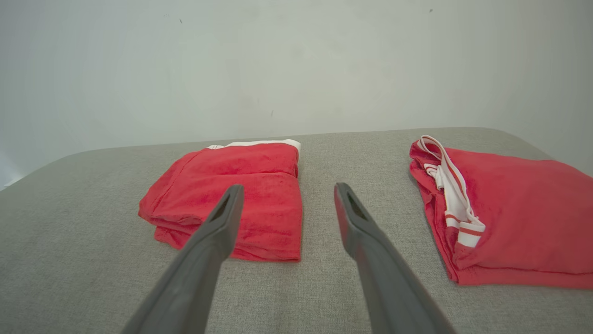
How far off is the point at (385, 93) from whoever took this picture?
Options: 22.3 inches | 67.2 inches | 38.7 inches
Answer:
22.3 inches
From this vantage point, how far off is the point at (305, 282)?
Options: 12.7 inches | 4.6 inches | 7.7 inches
Answer:
7.7 inches
As seen in the photo, which lies farther from the camera: the point at (524, 226) or the point at (377, 172)?
Options: the point at (524, 226) | the point at (377, 172)
Answer:
the point at (377, 172)
